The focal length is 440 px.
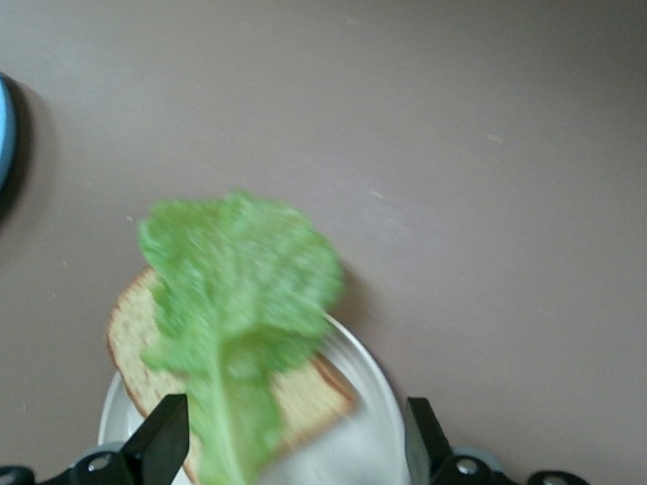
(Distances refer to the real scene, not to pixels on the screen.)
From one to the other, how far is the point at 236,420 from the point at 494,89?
260mm

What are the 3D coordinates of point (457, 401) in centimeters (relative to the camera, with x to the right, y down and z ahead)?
(7.9, 9.4, 25.7)

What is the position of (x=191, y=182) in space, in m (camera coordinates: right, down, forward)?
(-0.100, -0.045, 0.337)

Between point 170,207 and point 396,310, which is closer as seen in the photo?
point 170,207

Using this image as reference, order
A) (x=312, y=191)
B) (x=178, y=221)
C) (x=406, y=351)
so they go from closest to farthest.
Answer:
1. (x=178, y=221)
2. (x=406, y=351)
3. (x=312, y=191)

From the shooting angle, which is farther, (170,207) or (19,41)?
(19,41)

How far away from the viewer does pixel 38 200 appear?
37.4 centimetres

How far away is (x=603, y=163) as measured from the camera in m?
0.263

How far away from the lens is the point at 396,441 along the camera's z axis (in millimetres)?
241

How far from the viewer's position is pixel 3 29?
42.7cm

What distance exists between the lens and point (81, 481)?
0.336 ft

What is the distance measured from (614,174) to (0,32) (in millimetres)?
536

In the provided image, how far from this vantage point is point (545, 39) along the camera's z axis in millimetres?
288

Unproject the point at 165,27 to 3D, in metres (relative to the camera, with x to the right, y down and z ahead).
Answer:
(-0.133, -0.181, 0.375)

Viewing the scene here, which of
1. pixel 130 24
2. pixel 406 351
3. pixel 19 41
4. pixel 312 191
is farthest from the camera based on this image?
pixel 19 41

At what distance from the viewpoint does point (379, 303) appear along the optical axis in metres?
0.281

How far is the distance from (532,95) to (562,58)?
30mm

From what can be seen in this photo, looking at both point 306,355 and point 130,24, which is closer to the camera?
point 306,355

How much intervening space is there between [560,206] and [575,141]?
0.043m

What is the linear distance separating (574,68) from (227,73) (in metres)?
0.247

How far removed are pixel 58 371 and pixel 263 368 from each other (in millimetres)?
192

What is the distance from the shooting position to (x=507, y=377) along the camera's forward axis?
0.252m

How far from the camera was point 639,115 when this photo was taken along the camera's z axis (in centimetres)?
26.3
